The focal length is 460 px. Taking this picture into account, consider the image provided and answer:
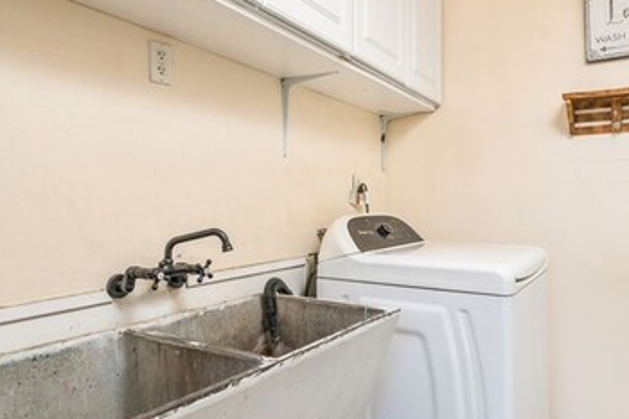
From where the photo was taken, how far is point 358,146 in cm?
241

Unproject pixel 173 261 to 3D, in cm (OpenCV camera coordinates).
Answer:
(-42, 16, 140)

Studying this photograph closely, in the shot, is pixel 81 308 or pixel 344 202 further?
pixel 344 202

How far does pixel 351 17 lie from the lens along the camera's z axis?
166cm

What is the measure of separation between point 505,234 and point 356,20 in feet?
4.25

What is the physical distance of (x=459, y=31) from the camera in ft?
8.02

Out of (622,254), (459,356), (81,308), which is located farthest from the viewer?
(622,254)

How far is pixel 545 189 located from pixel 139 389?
76.2 inches

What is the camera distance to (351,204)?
7.61ft

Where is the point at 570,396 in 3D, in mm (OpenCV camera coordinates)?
(1207, 880, 2130)

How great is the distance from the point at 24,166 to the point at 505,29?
2181 mm

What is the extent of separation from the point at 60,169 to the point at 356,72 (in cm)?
109

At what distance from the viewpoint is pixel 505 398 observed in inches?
56.3

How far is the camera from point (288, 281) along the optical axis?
185cm

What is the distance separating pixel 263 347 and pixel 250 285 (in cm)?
23

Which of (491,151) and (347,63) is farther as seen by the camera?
(491,151)

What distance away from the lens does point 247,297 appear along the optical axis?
1.60 metres

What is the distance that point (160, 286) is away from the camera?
1.38m

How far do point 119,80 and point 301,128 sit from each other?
835mm

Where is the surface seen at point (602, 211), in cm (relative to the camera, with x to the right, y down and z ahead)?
(131, 1, 206)

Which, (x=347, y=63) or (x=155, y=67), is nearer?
(x=155, y=67)

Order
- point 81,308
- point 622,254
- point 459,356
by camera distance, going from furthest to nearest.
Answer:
point 622,254, point 459,356, point 81,308

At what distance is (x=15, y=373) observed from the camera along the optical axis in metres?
0.99
